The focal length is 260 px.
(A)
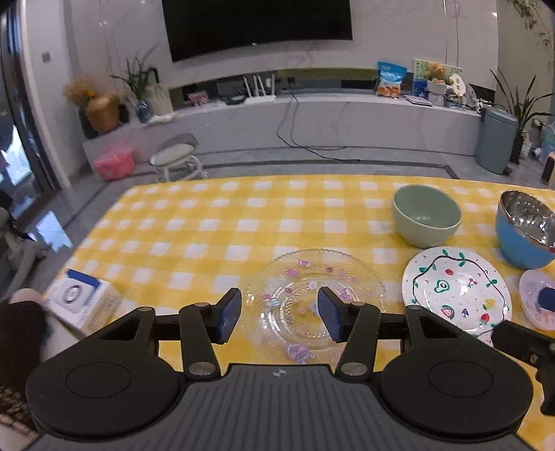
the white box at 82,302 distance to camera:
24.2 cm
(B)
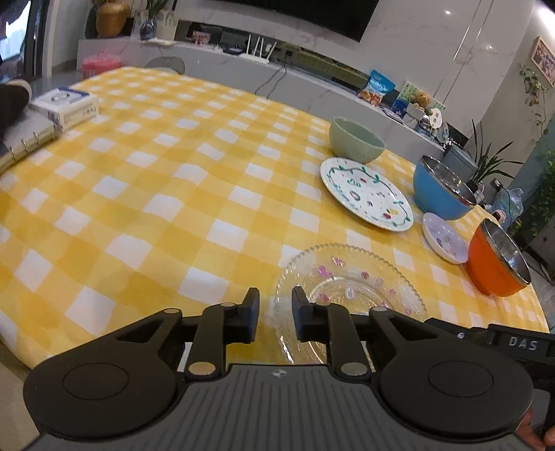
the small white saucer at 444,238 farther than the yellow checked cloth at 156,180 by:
11.6 cm
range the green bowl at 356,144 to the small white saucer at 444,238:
20.0 cm
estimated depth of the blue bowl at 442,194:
33.0 cm
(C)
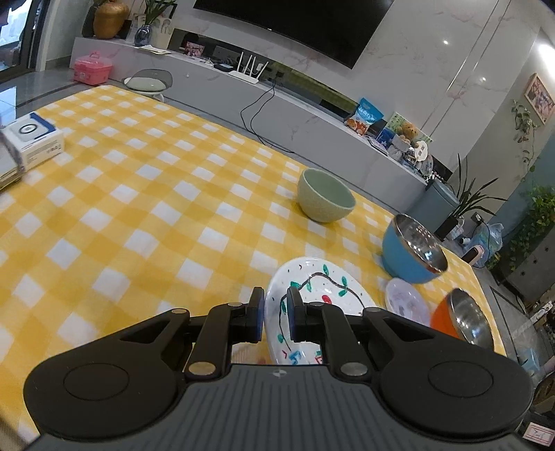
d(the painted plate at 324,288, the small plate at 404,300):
24.0 cm
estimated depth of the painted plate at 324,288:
18.5 cm
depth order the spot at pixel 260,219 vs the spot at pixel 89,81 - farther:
The spot at pixel 89,81
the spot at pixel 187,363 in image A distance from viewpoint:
6.1 cm
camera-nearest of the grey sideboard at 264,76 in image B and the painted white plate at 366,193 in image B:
The painted white plate
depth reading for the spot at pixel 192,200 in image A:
44.4 cm
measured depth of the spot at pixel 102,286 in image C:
18.2 cm
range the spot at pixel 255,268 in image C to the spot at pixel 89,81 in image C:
196.4 cm
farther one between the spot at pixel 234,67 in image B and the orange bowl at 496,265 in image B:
The spot at pixel 234,67 in image B
